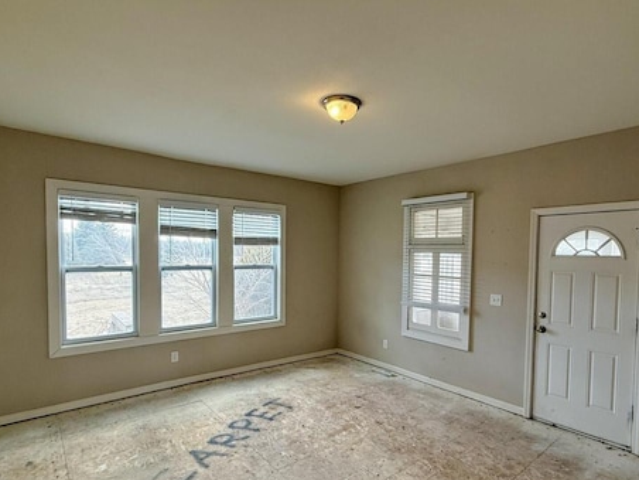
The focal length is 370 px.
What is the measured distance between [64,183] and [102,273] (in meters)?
0.94

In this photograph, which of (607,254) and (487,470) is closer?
(487,470)

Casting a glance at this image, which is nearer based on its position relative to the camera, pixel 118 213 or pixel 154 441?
pixel 154 441

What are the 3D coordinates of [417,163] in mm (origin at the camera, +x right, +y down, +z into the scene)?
(1205, -898, 4411)

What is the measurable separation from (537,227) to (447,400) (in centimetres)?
208

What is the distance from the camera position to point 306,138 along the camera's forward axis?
3596 millimetres

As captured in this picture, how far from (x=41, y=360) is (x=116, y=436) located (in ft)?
3.83

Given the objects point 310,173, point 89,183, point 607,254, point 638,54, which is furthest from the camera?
point 310,173

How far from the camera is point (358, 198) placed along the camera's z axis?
5.56 m

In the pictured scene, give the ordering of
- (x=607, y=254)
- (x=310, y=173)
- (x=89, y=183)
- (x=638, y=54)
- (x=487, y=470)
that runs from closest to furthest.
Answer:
(x=638, y=54) → (x=487, y=470) → (x=607, y=254) → (x=89, y=183) → (x=310, y=173)

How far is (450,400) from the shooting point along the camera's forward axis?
151 inches

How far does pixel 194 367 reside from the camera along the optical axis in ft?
14.8

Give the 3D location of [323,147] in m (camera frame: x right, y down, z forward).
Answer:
(0.06, -0.93, 3.91)

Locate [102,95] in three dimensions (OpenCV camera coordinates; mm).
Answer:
(-1509, -997, 2831)

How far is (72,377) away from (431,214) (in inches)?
169

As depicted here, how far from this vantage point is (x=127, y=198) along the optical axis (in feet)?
13.6

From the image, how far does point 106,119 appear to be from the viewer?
3326 mm

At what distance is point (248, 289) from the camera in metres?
5.03

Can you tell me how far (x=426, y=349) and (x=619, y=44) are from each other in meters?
3.52

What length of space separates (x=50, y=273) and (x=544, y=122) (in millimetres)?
4643

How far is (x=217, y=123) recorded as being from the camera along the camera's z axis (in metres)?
3.29

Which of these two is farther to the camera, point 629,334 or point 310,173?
point 310,173

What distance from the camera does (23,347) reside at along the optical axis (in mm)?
3577
